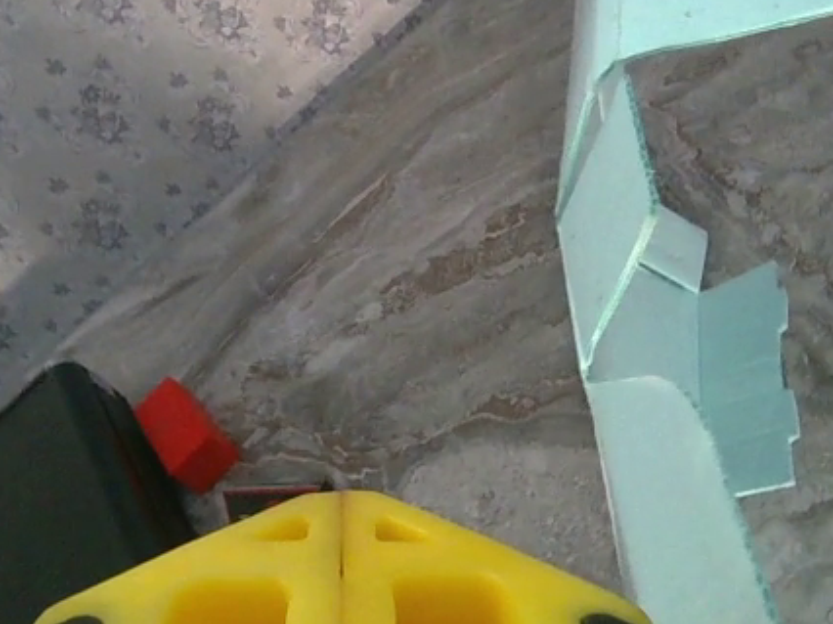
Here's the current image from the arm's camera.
Can you estimate how wide the red cube at pixel [192, 448] actually is (millimeters)? Answer in a sentence. The physical width of the red cube at pixel [192, 448] comes out to 35 mm.
What's the distance to the red cube at pixel [192, 448] from the camera position (millimeters)? Answer in a sentence. Seen from the camera, the red cube at pixel [192, 448] lies at a depth of 402 mm.
